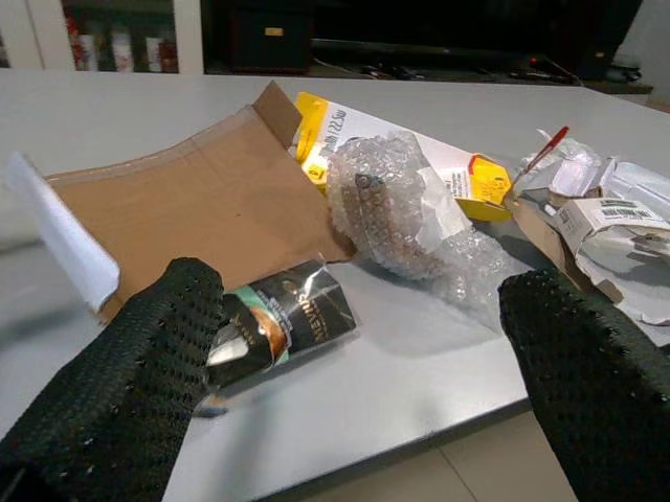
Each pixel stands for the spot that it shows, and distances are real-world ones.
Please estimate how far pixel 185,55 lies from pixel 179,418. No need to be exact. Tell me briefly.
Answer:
~1.08 m
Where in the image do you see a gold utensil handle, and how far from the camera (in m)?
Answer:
I don't see a gold utensil handle.
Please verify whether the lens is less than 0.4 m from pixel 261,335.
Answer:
yes
